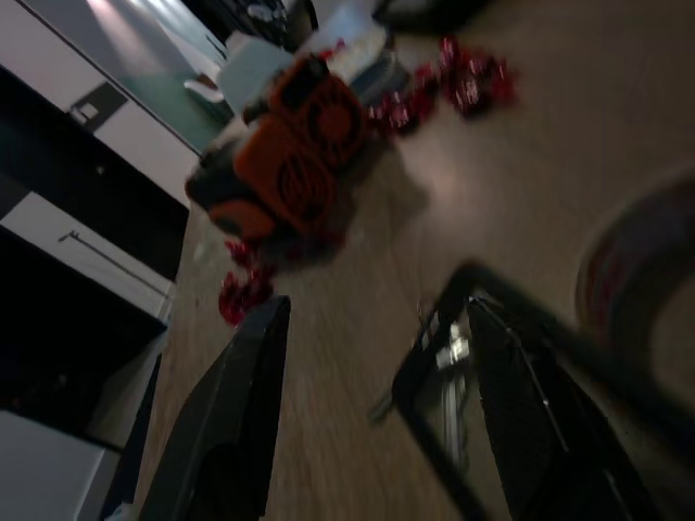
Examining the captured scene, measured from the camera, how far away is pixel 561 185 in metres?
0.192

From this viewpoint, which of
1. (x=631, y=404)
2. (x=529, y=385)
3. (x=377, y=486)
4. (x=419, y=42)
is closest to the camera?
(x=529, y=385)

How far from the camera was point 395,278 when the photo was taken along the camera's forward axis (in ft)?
0.775

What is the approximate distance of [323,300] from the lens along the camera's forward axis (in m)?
0.273

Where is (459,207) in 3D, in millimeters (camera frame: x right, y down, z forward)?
(60, -28, 234)

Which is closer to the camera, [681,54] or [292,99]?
[681,54]

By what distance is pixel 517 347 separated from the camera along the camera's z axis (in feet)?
0.273

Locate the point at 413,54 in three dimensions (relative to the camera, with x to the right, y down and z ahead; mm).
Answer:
(64, -206, 427)

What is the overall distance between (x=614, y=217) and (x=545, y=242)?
0.034 meters

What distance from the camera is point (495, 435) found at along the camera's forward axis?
8.8 cm

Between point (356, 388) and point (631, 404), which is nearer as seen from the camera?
point (631, 404)

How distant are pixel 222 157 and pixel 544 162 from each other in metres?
0.222

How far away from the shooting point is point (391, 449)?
17.0 cm

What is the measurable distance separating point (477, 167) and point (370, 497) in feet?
0.584

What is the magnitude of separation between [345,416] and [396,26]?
44.1 centimetres

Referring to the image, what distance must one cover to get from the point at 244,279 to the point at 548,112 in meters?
0.267

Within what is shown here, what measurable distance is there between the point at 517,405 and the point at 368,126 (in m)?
0.326

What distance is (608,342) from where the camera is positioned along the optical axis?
5.37 inches

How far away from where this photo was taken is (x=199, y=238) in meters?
0.570

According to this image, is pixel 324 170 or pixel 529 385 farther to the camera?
pixel 324 170

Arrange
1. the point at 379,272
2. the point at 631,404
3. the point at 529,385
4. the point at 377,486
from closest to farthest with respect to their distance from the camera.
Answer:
the point at 529,385
the point at 631,404
the point at 377,486
the point at 379,272

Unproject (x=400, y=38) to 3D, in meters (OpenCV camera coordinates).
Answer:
(0.059, -0.253, 0.487)

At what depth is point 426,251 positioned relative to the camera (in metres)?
0.232
